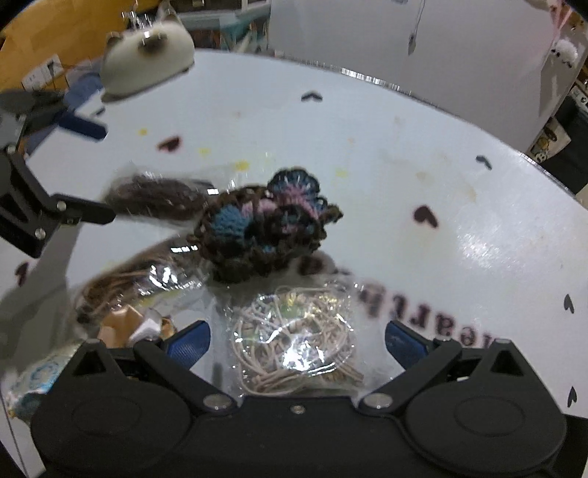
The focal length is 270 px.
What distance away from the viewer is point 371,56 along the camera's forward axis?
790mm

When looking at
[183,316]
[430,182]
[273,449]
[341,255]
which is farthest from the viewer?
[430,182]

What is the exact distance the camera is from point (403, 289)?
0.696 feet

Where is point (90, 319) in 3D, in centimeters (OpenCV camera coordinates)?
(-17.2, 5.3, 17.1)

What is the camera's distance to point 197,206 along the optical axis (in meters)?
0.23

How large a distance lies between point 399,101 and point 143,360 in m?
0.44

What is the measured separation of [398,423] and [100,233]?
0.28 m

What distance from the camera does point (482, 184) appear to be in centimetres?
28.3

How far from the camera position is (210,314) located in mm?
193

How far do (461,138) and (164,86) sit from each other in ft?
1.57

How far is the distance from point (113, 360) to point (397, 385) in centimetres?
8.2

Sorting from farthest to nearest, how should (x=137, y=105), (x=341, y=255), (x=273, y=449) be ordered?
1. (x=137, y=105)
2. (x=341, y=255)
3. (x=273, y=449)

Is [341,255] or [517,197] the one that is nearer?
[341,255]

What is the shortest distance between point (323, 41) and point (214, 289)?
3.451ft

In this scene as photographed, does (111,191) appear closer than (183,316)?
No

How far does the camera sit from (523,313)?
0.20m

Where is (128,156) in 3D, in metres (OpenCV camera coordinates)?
(-0.208, -0.119, 0.268)

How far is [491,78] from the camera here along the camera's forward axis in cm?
62.6

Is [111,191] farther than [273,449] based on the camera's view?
Yes

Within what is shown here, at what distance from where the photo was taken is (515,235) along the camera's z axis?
25.0 cm

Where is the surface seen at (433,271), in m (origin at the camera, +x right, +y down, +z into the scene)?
(0.117, 0.015, 0.221)

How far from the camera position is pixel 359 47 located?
77.9 cm
